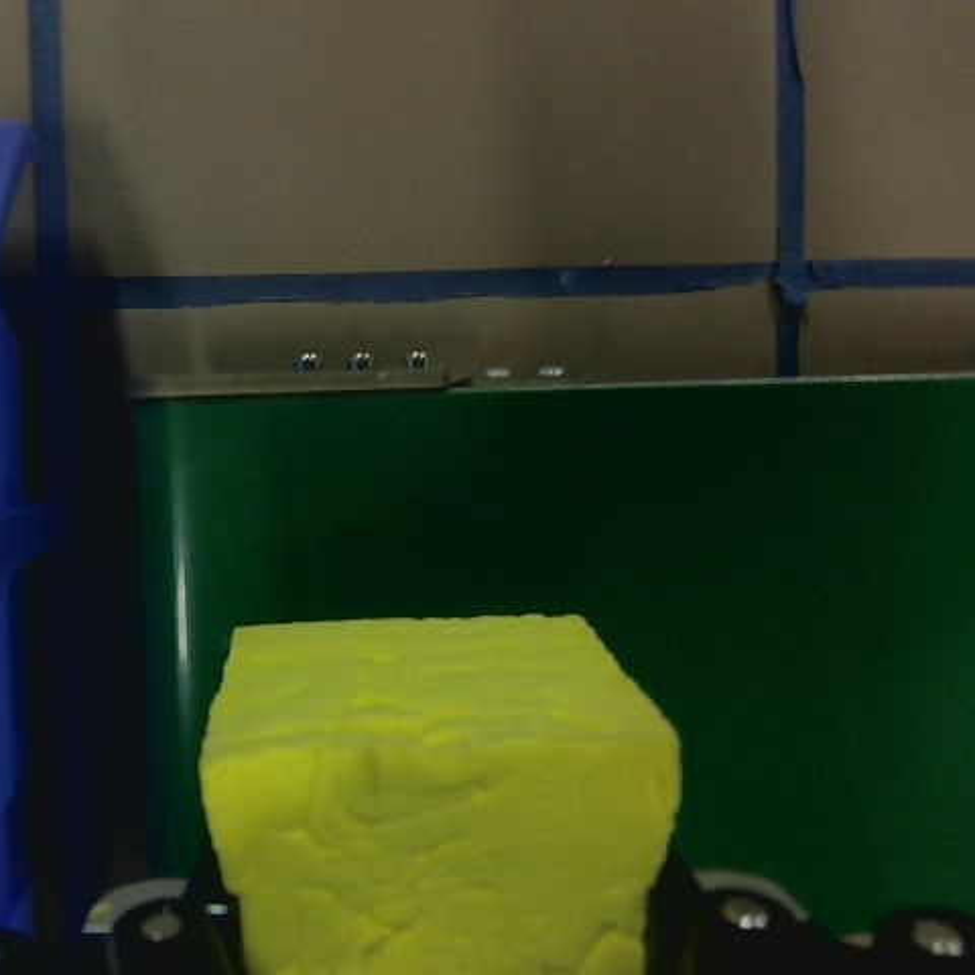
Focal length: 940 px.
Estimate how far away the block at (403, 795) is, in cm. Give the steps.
Real size ~ 6.4 cm
Endpoints: (204, 795), (679, 795)
Apparent size = 679 - 204 = 475 px
Depth = focal length * real size / apparent size = 940 * 6.4 / 475 = 12.7 cm
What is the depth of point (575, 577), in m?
0.257
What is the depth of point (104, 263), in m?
0.321
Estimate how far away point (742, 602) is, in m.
0.260
